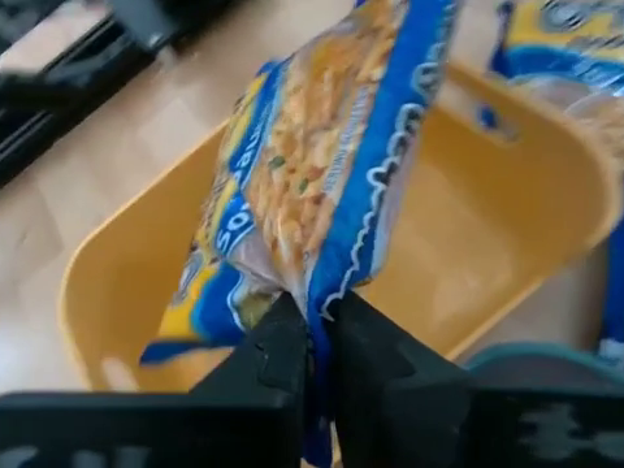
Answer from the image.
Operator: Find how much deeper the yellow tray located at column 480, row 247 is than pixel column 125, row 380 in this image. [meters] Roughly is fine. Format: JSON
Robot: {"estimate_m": 0.03}
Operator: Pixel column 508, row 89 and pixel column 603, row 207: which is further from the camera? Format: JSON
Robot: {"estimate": "pixel column 508, row 89"}
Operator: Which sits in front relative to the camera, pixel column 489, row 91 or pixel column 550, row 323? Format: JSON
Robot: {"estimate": "pixel column 489, row 91"}
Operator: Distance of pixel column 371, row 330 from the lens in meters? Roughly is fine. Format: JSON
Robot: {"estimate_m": 0.08}
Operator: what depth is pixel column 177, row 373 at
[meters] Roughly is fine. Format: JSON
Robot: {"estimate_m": 0.23}
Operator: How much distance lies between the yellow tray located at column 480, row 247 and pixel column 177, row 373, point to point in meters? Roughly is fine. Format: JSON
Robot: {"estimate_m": 0.18}
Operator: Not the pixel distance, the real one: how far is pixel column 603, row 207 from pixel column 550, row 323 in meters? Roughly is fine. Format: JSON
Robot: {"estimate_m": 0.08}
